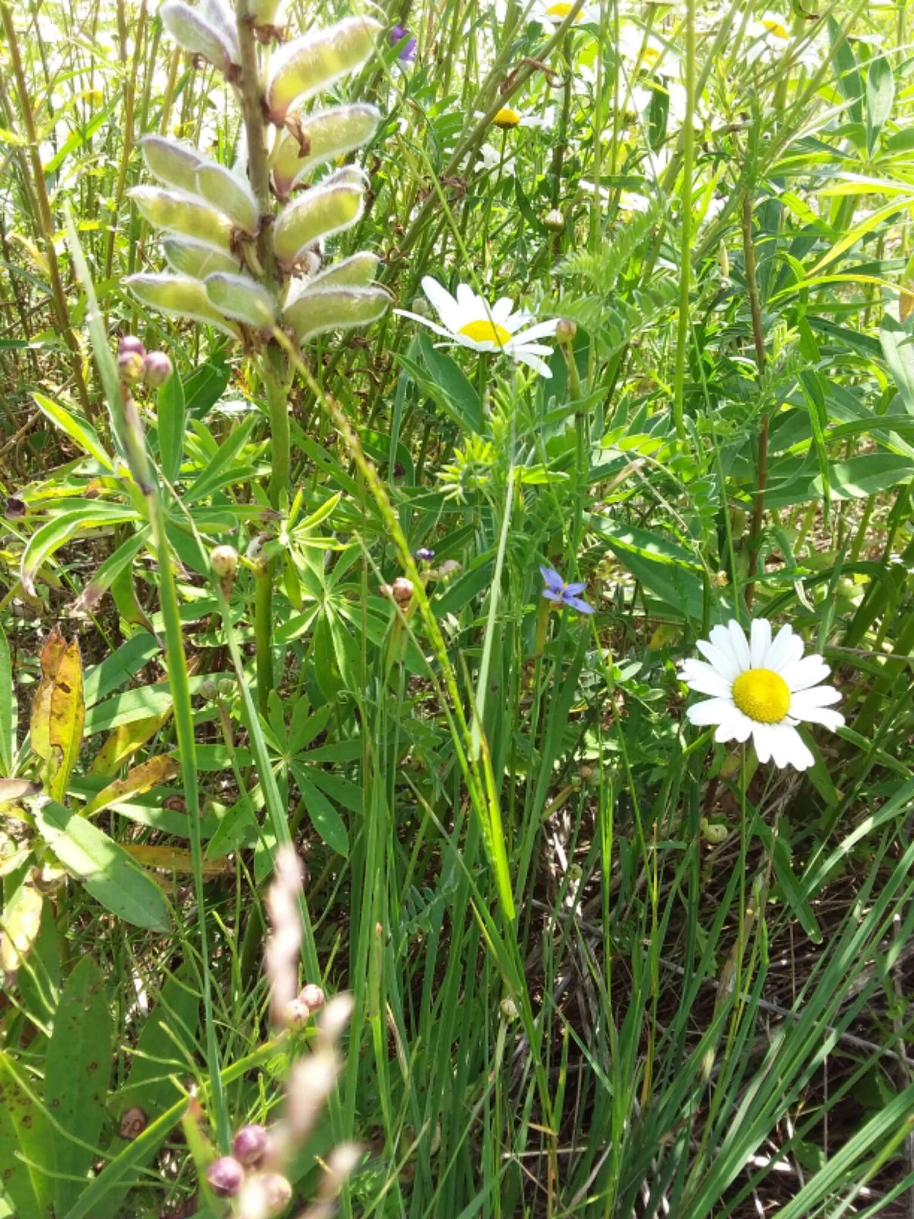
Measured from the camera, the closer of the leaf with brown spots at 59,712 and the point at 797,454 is the leaf with brown spots at 59,712.
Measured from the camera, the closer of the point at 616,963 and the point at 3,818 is the point at 3,818.
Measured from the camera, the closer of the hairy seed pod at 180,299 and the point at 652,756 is the hairy seed pod at 180,299.
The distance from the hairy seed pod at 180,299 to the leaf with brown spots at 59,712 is 0.131 m.
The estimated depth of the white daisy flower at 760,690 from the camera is 0.441 m.
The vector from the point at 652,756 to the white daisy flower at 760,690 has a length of 0.054 m.
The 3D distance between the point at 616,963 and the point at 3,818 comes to 0.208 m.
